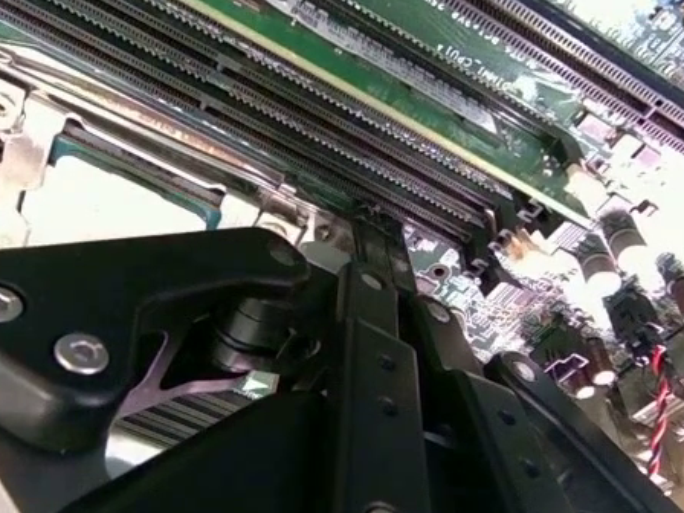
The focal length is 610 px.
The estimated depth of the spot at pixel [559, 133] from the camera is 13 centimeters.
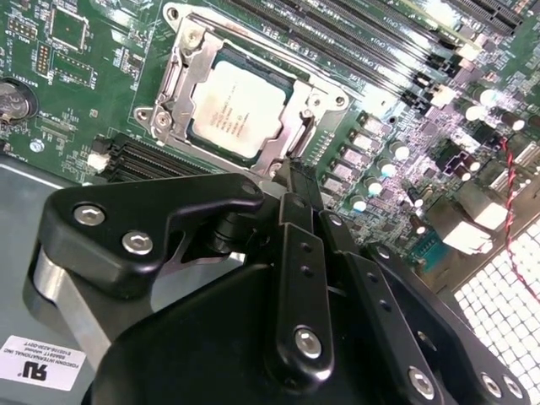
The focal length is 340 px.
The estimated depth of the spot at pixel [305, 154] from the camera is 20 centimeters.
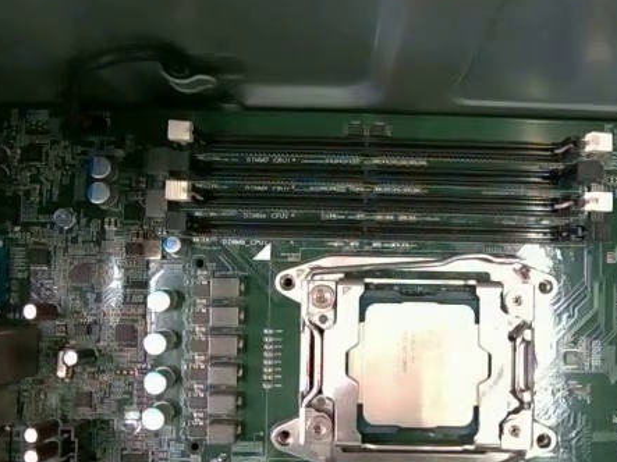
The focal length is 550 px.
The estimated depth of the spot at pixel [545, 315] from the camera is 19 centimeters.
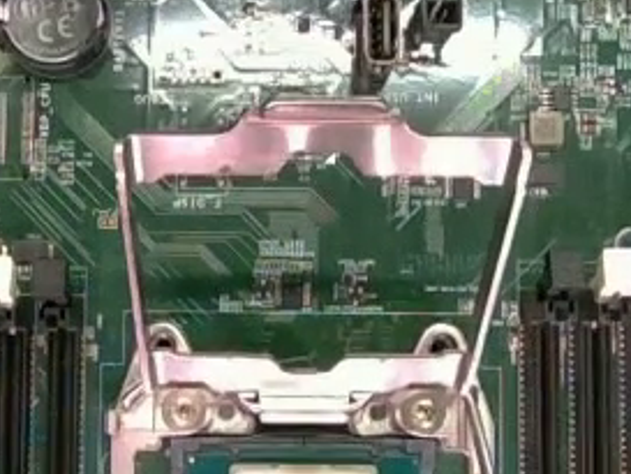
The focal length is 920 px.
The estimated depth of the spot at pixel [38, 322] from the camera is 18 centimeters.
